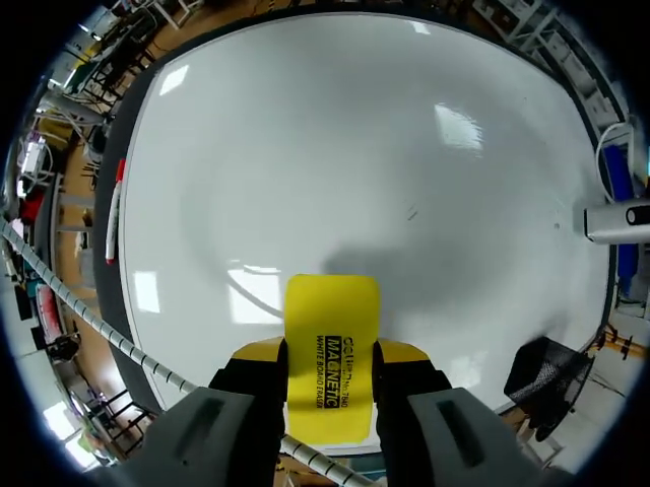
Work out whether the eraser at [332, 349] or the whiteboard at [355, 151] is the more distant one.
Probably the whiteboard.
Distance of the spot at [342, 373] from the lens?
Depth: 8.9 centimetres.
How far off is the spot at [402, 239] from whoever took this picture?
16.3 centimetres.
